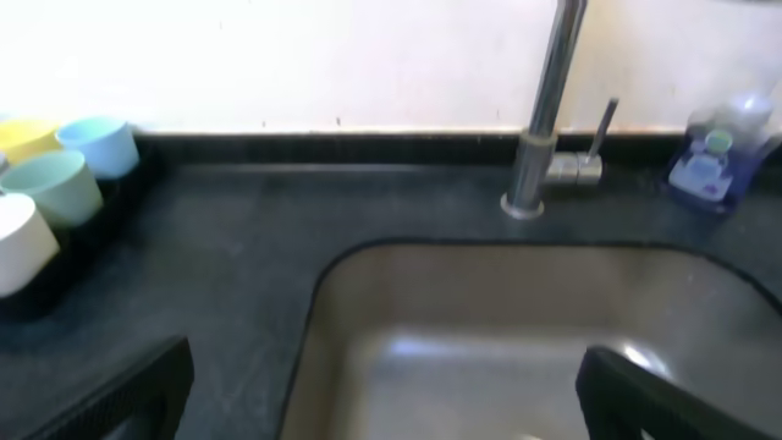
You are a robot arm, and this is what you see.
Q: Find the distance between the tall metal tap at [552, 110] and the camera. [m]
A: 0.374 m
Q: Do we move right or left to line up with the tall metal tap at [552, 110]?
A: right
